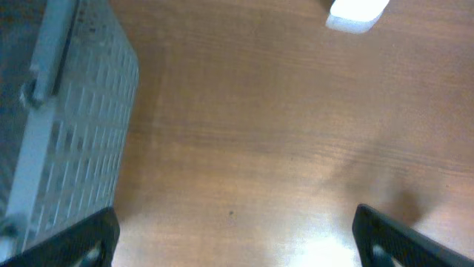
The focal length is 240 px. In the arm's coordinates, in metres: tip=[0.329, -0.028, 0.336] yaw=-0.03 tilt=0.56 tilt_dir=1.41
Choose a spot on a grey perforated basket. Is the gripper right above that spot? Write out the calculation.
Grey perforated basket: at (48, 193)
Going straight down, the gripper lands at: (222, 171)
Gap right in the image: about -0.147 m
Gap up in the image: about -0.006 m
Image right, in the arm's axes = (cos(yaw), sin(yaw)) = (cos(-0.03), sin(-0.03)) = (1.000, -0.030)
Image up, in the arm's axes = (-sin(yaw), cos(yaw)) = (0.030, 1.000)
Move = gap right * image right + gap up * image up = -0.147 * (1.000, -0.030) + (-0.006) * (0.030, 1.000) = (-0.147, -0.002) m
Target = tip + move = (0.329, -0.028) + (-0.147, -0.002) = (0.182, -0.030) m
Distance to move = sqrt((-0.147)^2 + (-0.002)^2) = 0.147 m
Lined up (within 0.02 m)? 0.147 >= 0.02, so no
